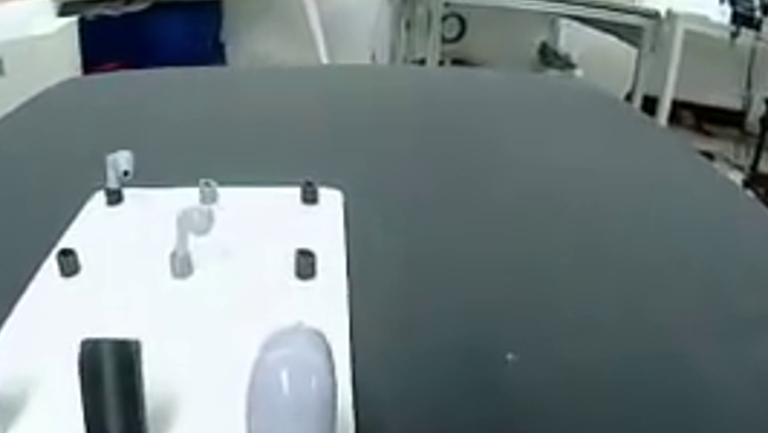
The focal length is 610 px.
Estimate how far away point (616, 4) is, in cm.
201.1
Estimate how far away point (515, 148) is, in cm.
47.2
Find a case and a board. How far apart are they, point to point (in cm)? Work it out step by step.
Case: at (287, 417), depth ≈ 14.6 cm
Board: at (197, 425), depth ≈ 21.0 cm
Offset across the image ≈ 4.0 cm
Depth offset = 21.0 - 14.6 = 6.4 cm
Distance = √(offset across the image² + depth offset²) = √(4.0² + 6.4²) = 7.5 cm
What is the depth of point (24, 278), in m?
0.30
